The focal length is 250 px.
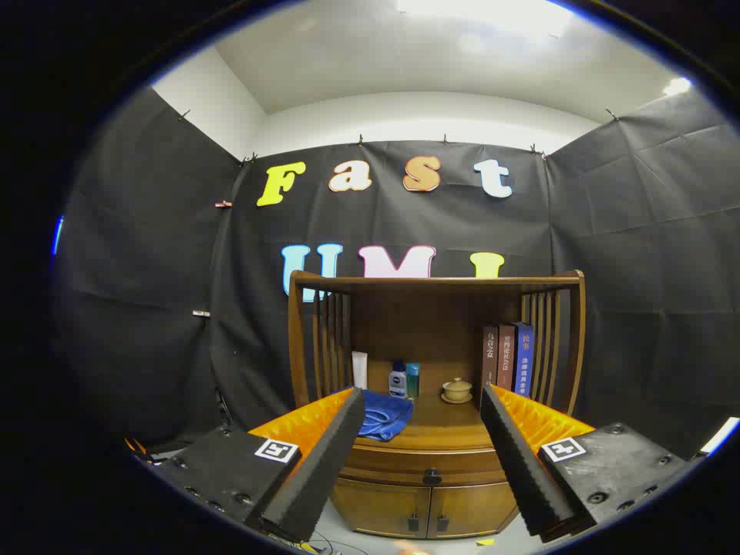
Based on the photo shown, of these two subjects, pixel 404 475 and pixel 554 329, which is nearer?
pixel 404 475

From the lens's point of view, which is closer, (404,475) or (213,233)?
(404,475)

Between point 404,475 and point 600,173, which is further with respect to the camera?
point 600,173

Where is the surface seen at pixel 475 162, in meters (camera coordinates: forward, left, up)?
(1.177, -0.548, 0.750)

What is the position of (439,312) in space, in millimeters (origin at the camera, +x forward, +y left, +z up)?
(735, -209, -122)

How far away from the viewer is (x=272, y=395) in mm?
1172

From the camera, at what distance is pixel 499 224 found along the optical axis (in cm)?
107.5

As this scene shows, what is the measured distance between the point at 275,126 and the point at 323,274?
158.0 centimetres

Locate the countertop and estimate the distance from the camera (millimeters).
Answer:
[440,428], 455 millimeters

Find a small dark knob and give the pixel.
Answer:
[432, 477]

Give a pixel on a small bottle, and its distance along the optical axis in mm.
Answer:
(397, 380), 677 mm

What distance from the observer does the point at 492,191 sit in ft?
3.655

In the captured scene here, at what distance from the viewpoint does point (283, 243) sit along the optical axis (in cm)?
124.8

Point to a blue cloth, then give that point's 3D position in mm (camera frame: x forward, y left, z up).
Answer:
(385, 416), at (455, -18, -333)

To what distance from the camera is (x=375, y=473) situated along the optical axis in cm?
38.8

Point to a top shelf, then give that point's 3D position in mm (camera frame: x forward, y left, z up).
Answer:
(434, 282), at (413, -107, -9)

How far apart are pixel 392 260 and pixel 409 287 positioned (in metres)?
0.655

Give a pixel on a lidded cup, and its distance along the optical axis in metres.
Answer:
(456, 390), 0.586 metres

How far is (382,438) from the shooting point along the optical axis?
1.366 feet

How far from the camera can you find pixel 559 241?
3.224 feet

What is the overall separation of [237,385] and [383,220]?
4.297 feet

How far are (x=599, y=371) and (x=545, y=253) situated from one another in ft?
2.279

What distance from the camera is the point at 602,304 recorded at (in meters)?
0.697
